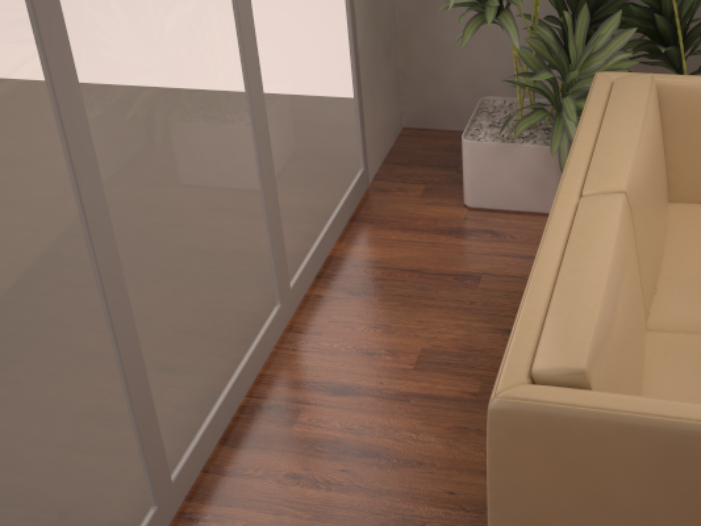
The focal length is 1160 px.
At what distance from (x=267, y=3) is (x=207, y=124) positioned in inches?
22.7

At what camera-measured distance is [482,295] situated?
4241 mm

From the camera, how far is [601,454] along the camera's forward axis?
2.47 metres

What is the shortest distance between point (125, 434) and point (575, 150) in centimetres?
152

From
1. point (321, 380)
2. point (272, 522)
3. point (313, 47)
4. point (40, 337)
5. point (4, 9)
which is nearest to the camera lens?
point (4, 9)

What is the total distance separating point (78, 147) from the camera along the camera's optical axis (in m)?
2.70

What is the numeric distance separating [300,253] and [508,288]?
0.77 m

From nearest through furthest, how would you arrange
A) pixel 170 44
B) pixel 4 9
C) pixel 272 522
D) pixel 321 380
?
pixel 4 9 < pixel 170 44 < pixel 272 522 < pixel 321 380

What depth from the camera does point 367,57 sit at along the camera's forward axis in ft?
15.9

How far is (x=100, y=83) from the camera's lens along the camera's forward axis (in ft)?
9.15

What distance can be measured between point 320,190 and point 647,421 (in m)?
2.20

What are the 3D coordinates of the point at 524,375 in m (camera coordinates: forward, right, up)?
(2.55, 0.38, -0.25)

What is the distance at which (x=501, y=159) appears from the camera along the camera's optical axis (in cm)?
462

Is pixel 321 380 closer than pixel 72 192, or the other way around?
pixel 72 192

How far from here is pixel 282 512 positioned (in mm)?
3375

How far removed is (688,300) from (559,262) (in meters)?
0.68

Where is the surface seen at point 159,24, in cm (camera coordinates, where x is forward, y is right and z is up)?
(305, -49, 62)

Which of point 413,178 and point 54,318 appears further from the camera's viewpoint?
point 413,178

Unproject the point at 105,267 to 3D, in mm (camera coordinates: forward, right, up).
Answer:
(2870, -600, -12)

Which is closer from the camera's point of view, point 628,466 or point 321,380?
point 628,466

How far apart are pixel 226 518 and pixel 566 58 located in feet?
7.42

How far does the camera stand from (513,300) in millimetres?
4194

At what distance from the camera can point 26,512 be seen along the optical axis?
2631mm
